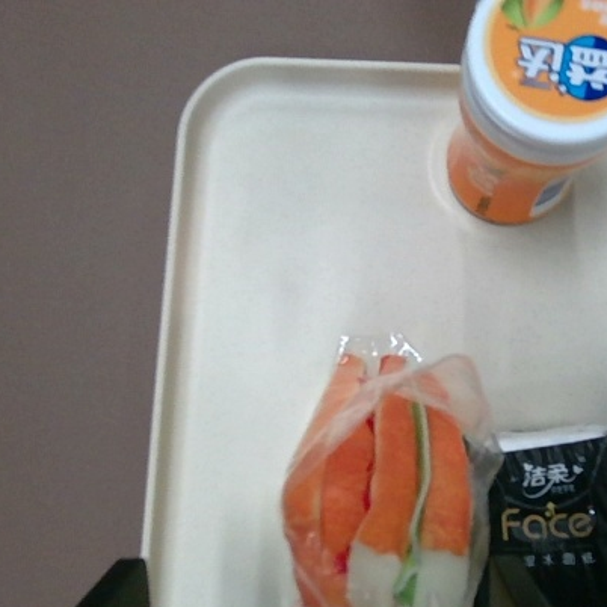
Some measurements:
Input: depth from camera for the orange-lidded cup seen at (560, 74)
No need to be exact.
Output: I'd estimate 6 inches.
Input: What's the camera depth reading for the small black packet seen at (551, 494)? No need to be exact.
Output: The small black packet seen at (551, 494) sits about 8 inches away.
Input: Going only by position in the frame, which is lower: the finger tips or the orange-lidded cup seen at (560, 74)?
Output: In the frame, the finger tips appear lower than the orange-lidded cup seen at (560, 74).
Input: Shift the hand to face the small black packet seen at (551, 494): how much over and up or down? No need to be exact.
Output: Adjust 3 inches right and 0 inches up.
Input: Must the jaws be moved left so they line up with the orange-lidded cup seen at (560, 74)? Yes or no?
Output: No
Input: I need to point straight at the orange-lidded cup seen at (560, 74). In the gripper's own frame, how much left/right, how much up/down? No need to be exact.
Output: The alignment correction needed for the orange-lidded cup seen at (560, 74) in the tool frame is 2 inches right and 5 inches up.
